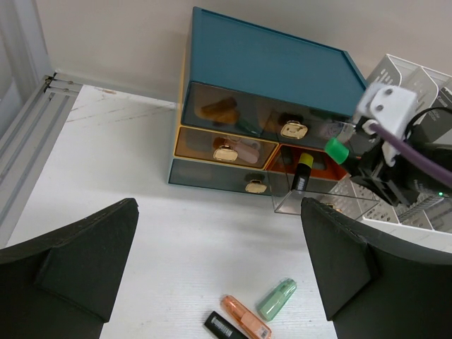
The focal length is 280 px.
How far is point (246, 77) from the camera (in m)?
0.39
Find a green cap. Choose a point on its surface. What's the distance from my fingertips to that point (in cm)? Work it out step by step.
Where the fingertips would meet: at (217, 203), depth ≈ 14.9 cm
Green cap: at (335, 148), depth ≈ 37.9 cm
Ahead = object depth − fingertip depth = 37.9 − 14.9 = 23.0 cm
Right of the fingertips ≈ 15.3 cm
Down from the fingertips ≈ -5.0 cm
Total distance = √(ahead² + right² + down²) = √(23.0² + 15.3² + (-5.0)²) = 28.1 cm
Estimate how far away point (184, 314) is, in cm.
39.1
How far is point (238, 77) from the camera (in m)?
0.39
